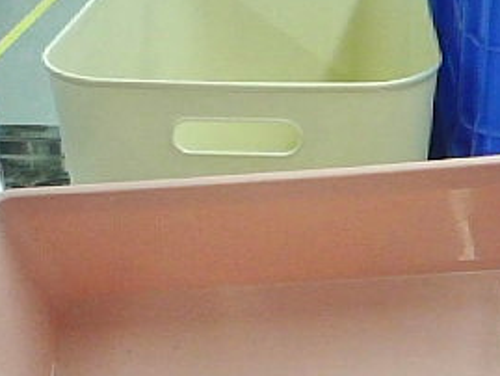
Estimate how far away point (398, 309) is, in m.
0.47
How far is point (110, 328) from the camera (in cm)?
46.9
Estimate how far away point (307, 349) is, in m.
0.46
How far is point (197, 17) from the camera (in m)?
0.89
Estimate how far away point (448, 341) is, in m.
0.46
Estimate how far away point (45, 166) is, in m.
0.95
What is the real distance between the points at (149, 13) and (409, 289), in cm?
48.1
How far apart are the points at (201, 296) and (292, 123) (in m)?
0.13
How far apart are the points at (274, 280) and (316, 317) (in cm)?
3.0
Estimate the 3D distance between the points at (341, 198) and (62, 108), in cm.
23.3
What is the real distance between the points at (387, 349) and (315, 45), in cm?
49.2
